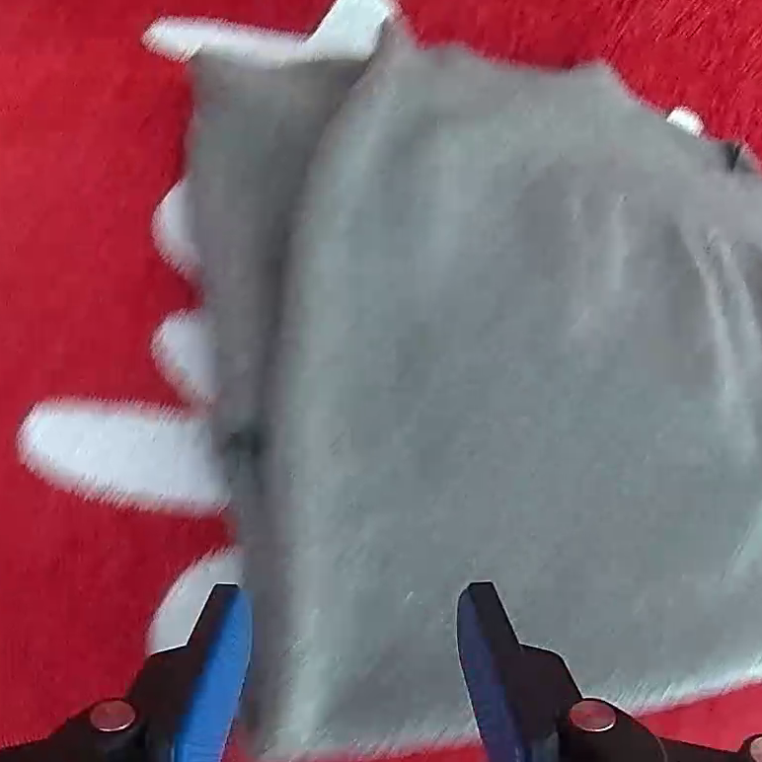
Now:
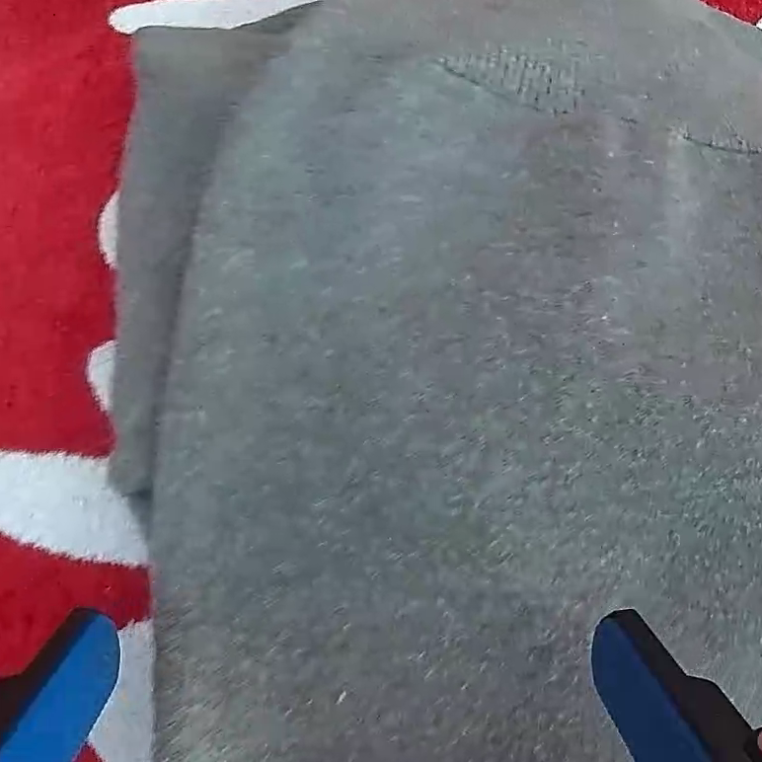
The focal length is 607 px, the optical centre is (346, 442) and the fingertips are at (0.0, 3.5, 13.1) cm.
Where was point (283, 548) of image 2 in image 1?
[366, 484]
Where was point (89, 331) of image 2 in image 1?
[155, 301]
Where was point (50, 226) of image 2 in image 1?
[102, 205]
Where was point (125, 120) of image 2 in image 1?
[182, 126]
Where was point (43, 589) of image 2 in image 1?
[113, 535]
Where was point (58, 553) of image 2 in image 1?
[131, 498]
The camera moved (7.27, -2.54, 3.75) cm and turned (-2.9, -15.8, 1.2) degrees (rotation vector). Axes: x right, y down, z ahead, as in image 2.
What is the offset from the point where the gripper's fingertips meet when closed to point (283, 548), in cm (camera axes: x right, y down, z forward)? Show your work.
Same point in image 1: (366, 484)
Lens distortion: small
Corrected for the turn = (366, 484) rotated by (2.9, 15.8, -1.2) degrees = (540, 452)
Parallax in x = 540 − 283 = 257 px
Pixels from centre = 540 − 346 = 194 px
Depth = (focal length × move right − pixels from centre × move ahead) / parallax = (607 × 7.27 − 194 × 3.75) / 257 = (4412.89 − 727.5) / 257 = 3685.39 / 257 = 14.3 cm
Right of the camera = (x − centre x) × depth / focal length = (283 − 346) × 14.3 / 607 = -1.5 cm
Down from the camera = (y − centre y) × depth / focal length = (548 − 442) × 14.3 / 607 = 2.5 cm
Offset = (right, down, depth) − fingertips = (-1.5, 2.5, 14.3) − (0.0, 3.5, 13.1) = (-1.5, -1.0, 1.2) cm
Is that point where the fingertips would close? maybe
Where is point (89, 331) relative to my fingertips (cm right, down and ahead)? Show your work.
Same point in image 1: (155, 301)
Lens distortion: large, but it mostly cancels out here
Corrected for the turn = (155, 301) rotated by (2.9, 15.8, -1.2) degrees = (324, 278)
Parallax in x = 324 − 89 = 235 px
Pixels from centre = 324 − 346 = -22 px
Depth = (focal length × move right − pixels from centre × move ahead) / parallax = (607 × 7.27 − (-22) × 3.75) / 235 = (4412.89 − (-82.5)) / 235 = 4495.39 / 235 = 19.1 cm
Right of the camera ≈ -8.7 cm
Down from the camera ≈ -3.8 cm
Offset = (right, down, depth) − fingertips = (-8.7, -3.8, 19.1) − (0.0, 3.5, 13.1) = (-8.7, -7.3, 6.0) cm
Is that point where the fingertips would close? no
